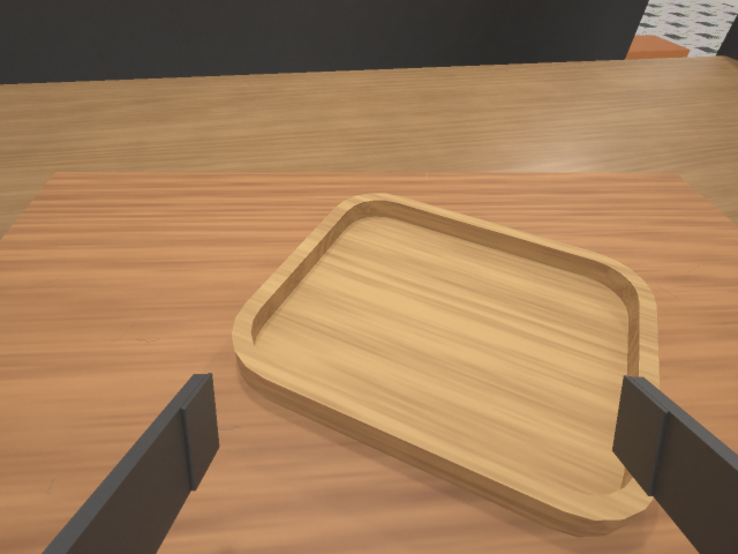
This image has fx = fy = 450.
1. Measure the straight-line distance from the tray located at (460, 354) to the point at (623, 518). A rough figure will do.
3 inches.
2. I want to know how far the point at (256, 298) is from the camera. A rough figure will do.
8 inches.
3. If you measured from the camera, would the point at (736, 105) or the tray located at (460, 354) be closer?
The tray located at (460, 354).
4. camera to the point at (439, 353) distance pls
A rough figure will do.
8 inches.
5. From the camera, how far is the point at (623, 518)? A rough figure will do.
5 inches.
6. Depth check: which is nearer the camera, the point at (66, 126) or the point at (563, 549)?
The point at (563, 549).
